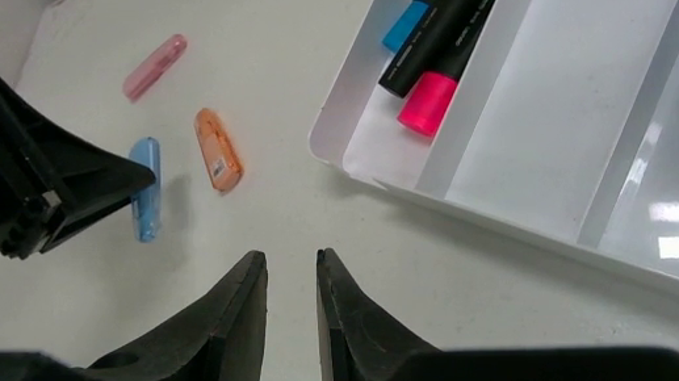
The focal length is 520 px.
- Seen in the photo, is the white tray @ (577, 146) positioned left or right of the blue-capped highlighter @ (145, 153)?
- Right
- Looking at the white tray @ (577, 146), would the blue-capped highlighter @ (145, 153) have to come closer to the camera or go farther from it to end up there?
- Closer
